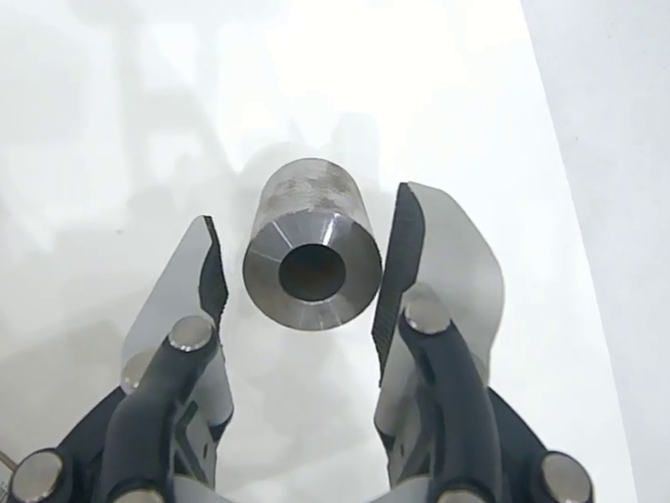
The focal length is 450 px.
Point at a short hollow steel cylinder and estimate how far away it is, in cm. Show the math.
Pixel: (311, 268)
Opposite edges: (250, 244), (376, 244)
Span in the image = 376 - 250 = 126 px
Physical span ≈ 3.0 cm
Depth = focal length * physical span / span in the image = 450 * 3.0 / 126 = 10.7 cm
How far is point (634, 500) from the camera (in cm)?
23.6
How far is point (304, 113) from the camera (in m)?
0.153
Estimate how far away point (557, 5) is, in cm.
62.2
